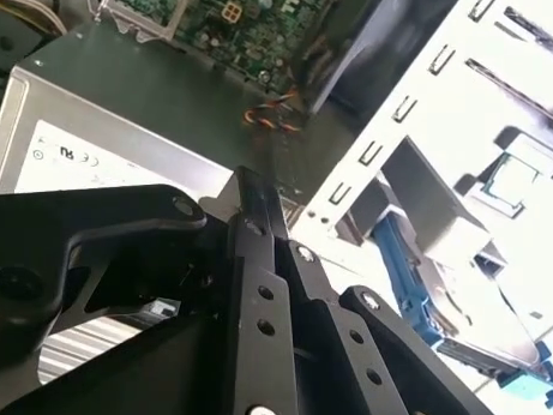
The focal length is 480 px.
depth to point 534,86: 36.5cm
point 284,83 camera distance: 34.4cm
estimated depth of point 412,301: 30.6cm
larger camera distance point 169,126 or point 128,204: point 169,126
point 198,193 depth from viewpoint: 22.3cm
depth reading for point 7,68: 33.2cm
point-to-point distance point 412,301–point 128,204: 24.4cm
